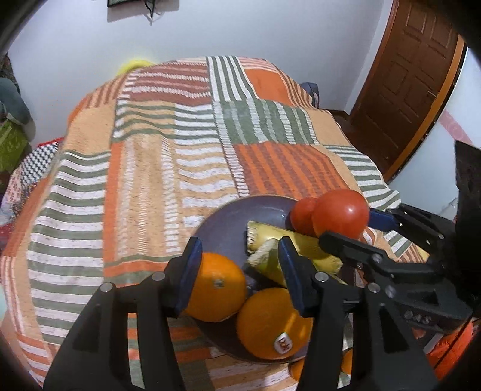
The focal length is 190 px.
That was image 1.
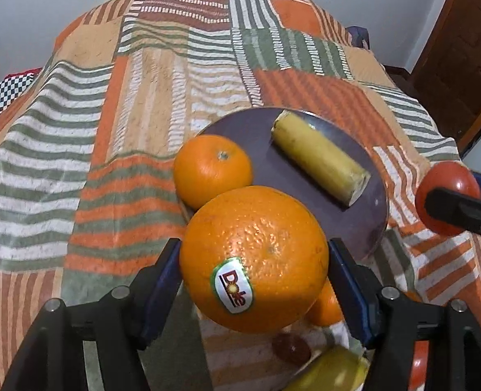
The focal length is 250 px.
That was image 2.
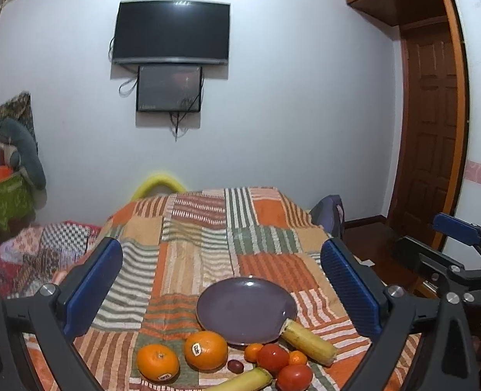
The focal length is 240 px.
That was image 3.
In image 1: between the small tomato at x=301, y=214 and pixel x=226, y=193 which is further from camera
pixel x=226, y=193

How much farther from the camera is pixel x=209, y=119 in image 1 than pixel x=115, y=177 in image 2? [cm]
12

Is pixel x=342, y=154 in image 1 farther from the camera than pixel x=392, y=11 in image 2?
no

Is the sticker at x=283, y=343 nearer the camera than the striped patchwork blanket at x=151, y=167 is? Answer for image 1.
yes

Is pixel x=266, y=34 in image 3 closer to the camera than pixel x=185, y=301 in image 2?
no

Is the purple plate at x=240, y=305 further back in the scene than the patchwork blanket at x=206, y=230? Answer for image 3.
no

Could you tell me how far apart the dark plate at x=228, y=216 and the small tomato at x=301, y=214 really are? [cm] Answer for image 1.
8

